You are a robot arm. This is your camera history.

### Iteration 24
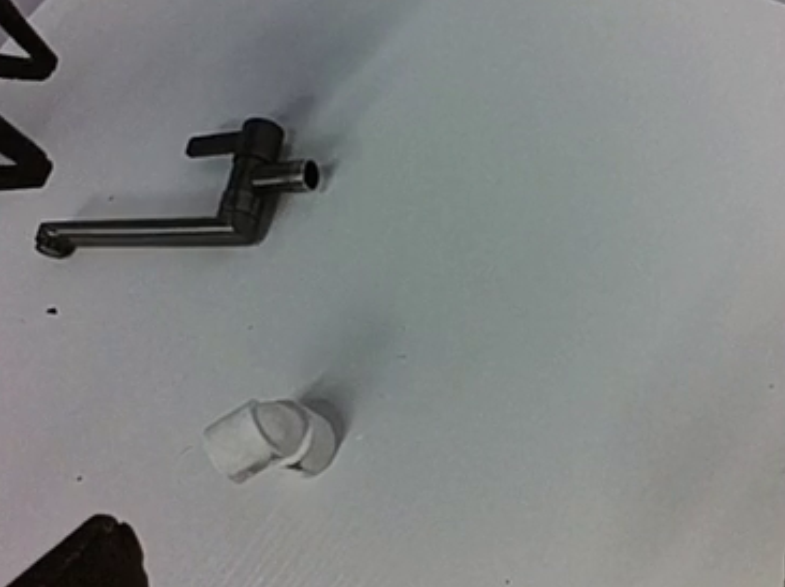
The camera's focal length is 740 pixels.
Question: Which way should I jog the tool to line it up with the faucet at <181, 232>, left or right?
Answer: It's left for the faucet at <181, 232>.

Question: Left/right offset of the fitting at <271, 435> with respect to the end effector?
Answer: About 10.5 centimeters left, I think.


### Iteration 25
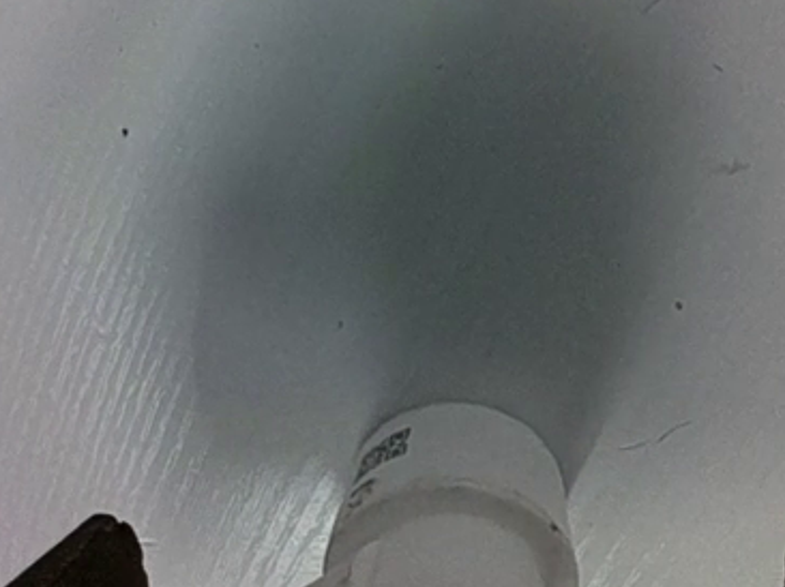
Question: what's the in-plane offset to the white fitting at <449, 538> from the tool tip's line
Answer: Shift it 0.7 centimeters left and 1.1 centimeters up.


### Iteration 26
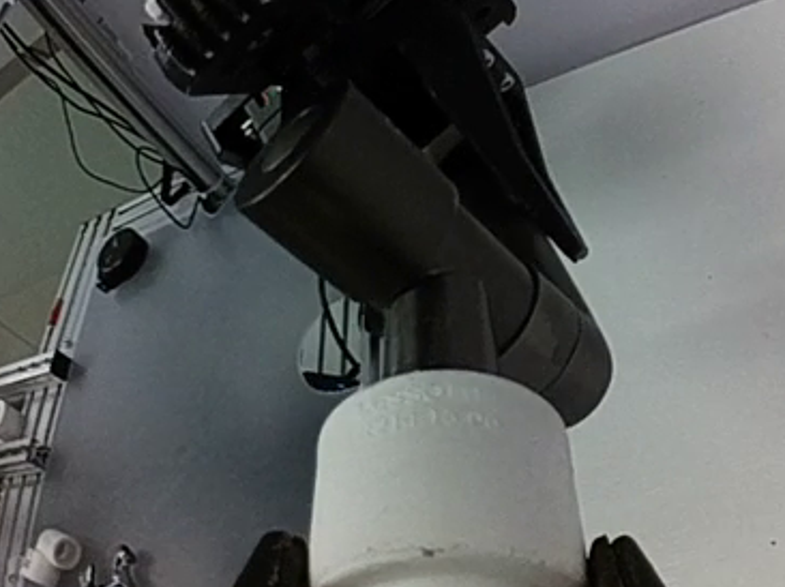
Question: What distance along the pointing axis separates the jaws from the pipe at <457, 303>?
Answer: Around 3.9 centimeters to go.

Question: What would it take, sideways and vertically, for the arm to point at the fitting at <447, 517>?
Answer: 0.6 centimeters left and 2.0 centimeters up to line up with the fitting at <447, 517>.

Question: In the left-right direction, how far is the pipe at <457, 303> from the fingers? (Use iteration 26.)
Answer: Should be 0.6 centimeters left.

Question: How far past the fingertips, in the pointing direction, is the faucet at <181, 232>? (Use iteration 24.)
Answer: 33.7 centimeters.

